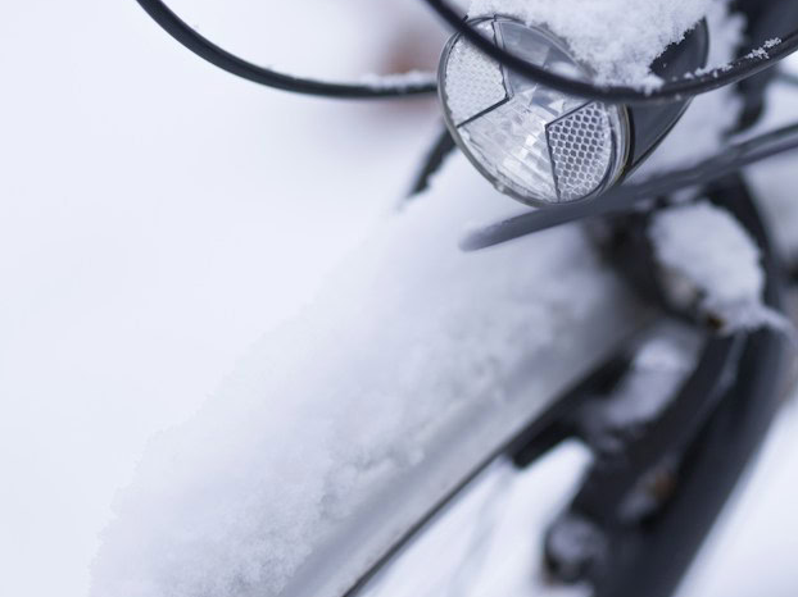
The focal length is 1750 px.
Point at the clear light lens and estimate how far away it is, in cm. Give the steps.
Location: (529, 118)
Opposite edges: (449, 45), (607, 186)
Size in pixels = sqrt((607 - 449)^2 + (186 - 45)^2) = 212 px
Actual size: about 6.3 cm
Depth = focal length * actual size / size in pixels = 1750 * 6.3 / 212 = 52.0 cm
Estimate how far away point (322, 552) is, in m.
0.537
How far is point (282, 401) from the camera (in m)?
0.536
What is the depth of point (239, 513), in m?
0.520
